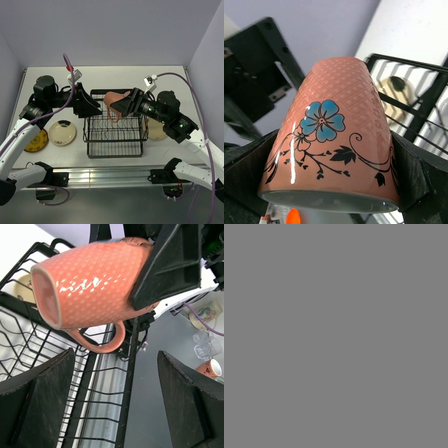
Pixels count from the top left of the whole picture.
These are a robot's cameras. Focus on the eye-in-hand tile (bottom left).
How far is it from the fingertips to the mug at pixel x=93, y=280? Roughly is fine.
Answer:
6 centimetres
